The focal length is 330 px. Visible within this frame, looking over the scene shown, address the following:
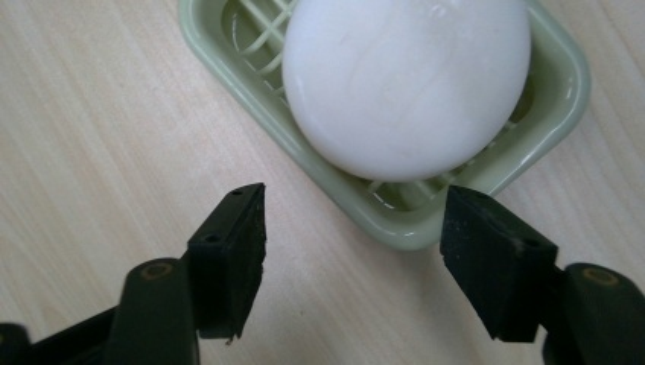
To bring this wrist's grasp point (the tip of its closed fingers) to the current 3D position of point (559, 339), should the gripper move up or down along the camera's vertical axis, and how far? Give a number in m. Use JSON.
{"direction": "down", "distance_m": 0.022}

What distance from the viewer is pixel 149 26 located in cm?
14.4

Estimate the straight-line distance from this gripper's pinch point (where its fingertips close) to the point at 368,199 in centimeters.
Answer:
0.8

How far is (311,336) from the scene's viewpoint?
0.152 meters

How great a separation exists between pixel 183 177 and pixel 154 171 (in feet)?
0.048

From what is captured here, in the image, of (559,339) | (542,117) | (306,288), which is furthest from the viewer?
(306,288)

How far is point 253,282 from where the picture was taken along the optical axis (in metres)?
0.085

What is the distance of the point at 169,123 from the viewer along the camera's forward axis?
0.148 meters

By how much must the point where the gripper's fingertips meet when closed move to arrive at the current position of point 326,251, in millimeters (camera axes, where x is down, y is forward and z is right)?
(24, 34, -7)

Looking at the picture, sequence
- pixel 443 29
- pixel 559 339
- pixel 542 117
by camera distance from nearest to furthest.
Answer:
pixel 559 339, pixel 443 29, pixel 542 117

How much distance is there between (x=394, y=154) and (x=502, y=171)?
4.2 cm

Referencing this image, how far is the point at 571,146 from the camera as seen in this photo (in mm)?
126

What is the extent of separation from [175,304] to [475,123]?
0.078 meters

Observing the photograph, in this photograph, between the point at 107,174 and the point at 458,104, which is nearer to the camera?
the point at 458,104

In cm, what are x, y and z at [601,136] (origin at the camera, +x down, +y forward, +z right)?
(-1.7, 12.4, 10.6)

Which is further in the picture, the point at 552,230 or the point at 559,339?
the point at 552,230

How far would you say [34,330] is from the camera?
173 mm

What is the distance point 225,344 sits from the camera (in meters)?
0.159

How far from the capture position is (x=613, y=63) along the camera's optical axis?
0.121 metres

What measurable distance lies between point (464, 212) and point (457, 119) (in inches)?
0.92

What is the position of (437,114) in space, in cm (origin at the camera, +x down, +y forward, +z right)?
(-1.7, 8.3, 2.9)

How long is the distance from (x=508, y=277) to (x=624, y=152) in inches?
3.93

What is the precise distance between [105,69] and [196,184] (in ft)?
0.219

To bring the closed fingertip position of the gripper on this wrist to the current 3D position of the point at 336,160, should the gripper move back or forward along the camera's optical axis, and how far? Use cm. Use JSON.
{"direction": "back", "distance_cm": 2.1}

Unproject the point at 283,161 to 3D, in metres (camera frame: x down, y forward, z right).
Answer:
(-0.009, 0.143, -0.016)

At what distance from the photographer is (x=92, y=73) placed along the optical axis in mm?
150
